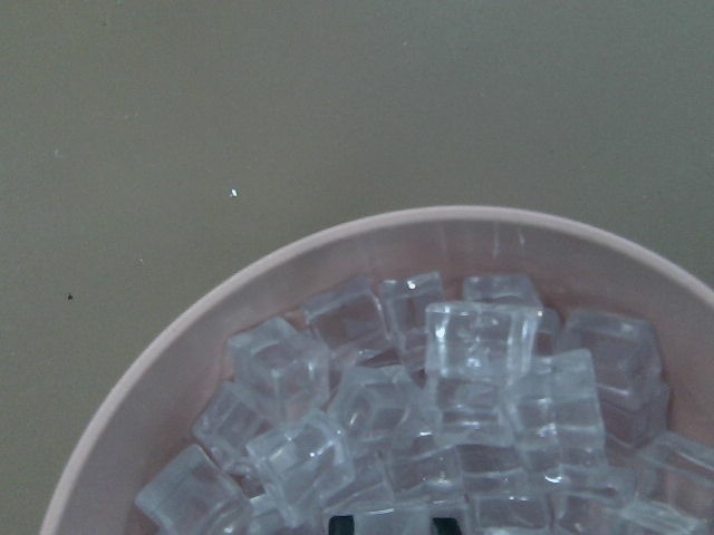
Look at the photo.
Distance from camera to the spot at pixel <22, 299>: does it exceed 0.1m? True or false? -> true
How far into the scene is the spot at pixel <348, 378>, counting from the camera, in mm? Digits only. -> 157
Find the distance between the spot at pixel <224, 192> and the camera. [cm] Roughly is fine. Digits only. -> 23
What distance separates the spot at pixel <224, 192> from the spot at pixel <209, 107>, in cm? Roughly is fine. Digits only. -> 4
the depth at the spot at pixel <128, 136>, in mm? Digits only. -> 228
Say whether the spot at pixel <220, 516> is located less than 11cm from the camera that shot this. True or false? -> false
